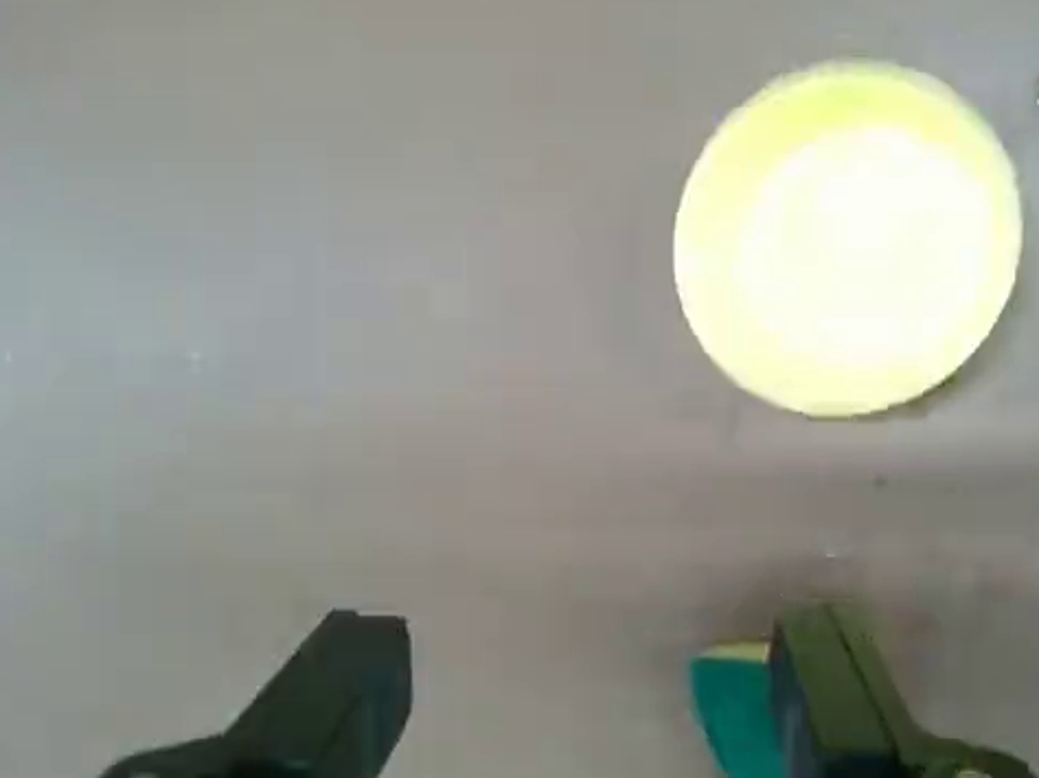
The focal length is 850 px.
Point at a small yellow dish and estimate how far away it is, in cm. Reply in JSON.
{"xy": [845, 239], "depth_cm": 33.2}
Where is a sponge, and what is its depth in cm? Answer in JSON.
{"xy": [735, 772], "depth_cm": 33.0}
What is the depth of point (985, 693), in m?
0.33
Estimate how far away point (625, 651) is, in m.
0.39
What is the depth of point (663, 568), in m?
0.38
